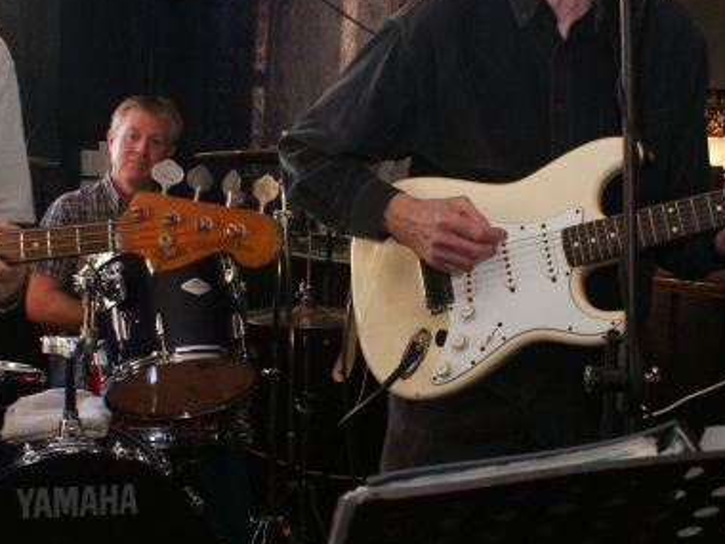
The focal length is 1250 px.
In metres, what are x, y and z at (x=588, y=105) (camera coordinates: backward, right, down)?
(-2.34, 0.43, -0.31)

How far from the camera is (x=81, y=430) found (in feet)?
10.5

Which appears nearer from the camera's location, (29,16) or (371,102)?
(371,102)

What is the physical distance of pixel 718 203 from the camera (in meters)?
2.21

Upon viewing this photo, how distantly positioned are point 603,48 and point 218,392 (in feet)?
5.45

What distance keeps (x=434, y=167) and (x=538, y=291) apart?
32cm

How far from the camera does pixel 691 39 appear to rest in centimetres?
232

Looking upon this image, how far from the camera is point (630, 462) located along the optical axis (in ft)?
4.35

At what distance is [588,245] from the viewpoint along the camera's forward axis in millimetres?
2337

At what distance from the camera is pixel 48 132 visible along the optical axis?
5538mm

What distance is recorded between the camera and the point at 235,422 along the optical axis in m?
3.68

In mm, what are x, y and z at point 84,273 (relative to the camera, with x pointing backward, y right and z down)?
(-3243, -719, 4)

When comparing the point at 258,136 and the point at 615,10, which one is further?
the point at 258,136

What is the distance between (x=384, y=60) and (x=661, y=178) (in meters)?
0.57

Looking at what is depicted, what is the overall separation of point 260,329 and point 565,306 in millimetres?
2443

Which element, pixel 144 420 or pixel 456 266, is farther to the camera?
pixel 144 420

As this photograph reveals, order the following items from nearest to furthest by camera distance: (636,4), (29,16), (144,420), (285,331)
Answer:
(636,4) → (144,420) → (285,331) → (29,16)

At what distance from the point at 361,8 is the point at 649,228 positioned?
144 inches

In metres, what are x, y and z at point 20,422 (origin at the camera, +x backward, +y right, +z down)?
(-3.26, -0.89, 0.39)

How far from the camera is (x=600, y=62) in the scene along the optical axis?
2325mm

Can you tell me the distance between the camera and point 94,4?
6.00 m

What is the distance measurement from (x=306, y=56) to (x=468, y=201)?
3.73m

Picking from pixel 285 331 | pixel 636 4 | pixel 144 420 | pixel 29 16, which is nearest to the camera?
pixel 636 4
